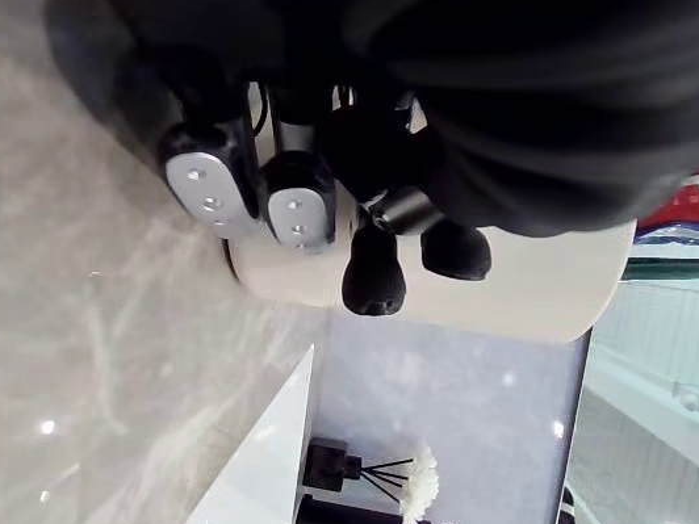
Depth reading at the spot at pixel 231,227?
4.4 inches.
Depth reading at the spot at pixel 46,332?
3.5 inches.
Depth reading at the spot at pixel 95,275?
3.9 inches.
